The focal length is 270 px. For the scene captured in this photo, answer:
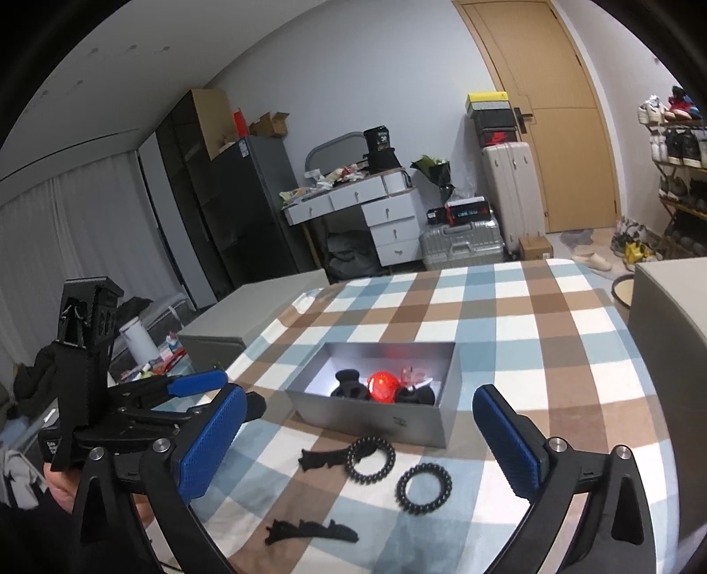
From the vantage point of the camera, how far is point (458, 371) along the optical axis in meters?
0.28

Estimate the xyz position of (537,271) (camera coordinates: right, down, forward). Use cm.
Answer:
(36.2, -7.2, 47.3)

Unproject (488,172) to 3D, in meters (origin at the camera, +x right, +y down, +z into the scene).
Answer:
(0.822, -0.869, 1.467)

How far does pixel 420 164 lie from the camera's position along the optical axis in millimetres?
1667

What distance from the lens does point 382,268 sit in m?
2.01

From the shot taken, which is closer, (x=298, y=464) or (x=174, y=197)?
(x=298, y=464)

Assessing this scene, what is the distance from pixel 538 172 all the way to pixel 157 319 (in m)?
2.90

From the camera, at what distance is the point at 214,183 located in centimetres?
206.9

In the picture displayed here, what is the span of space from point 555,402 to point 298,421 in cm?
31.5

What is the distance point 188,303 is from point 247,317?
53.47 inches

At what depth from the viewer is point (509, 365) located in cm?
30.0

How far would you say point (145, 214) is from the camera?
2.49 metres

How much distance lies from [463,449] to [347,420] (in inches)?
4.95

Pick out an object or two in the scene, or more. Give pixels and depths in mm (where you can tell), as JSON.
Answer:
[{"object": "long black toothed hair clip", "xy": [312, 532], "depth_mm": 180}, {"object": "curved black toothed hair clip", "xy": [323, 459], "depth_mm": 258}, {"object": "black spiral hair tie", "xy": [370, 459]}]

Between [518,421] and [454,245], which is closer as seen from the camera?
[518,421]

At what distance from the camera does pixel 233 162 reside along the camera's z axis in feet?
6.00

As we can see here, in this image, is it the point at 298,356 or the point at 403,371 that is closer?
the point at 403,371

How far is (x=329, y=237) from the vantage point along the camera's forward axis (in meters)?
2.19
